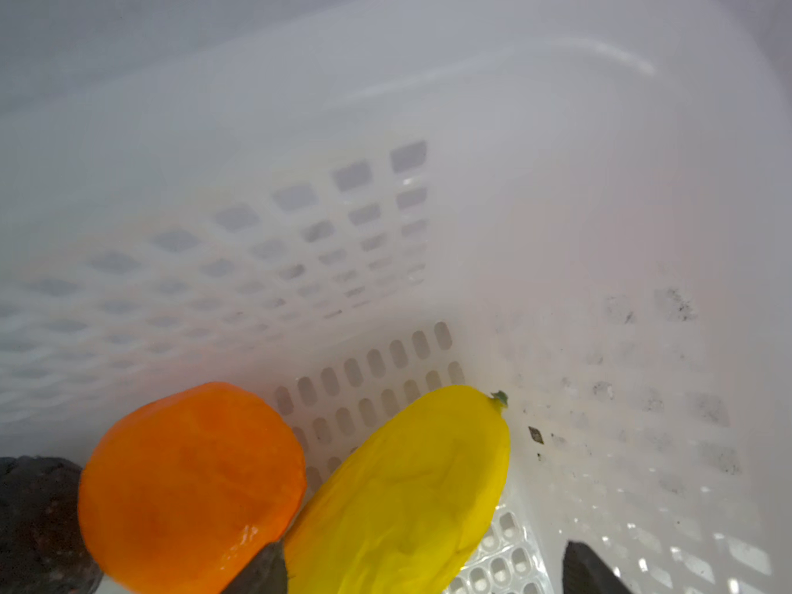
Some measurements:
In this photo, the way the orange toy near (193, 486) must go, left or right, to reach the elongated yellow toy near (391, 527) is right.
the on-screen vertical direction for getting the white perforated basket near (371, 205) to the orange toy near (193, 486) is down
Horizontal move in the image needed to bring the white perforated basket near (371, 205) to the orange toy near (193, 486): left.
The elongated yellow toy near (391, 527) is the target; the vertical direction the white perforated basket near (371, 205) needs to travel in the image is down.
